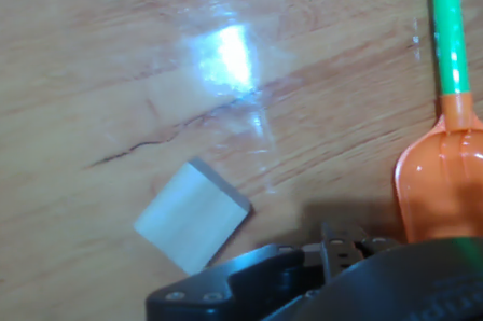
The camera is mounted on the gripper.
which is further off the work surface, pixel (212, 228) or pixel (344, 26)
Pixel (212, 228).
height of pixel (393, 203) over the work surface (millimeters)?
0mm.
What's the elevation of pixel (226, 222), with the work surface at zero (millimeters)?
57mm.
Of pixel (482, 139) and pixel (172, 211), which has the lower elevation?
Pixel (482, 139).
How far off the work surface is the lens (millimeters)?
402mm.
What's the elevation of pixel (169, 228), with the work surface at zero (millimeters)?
59mm.
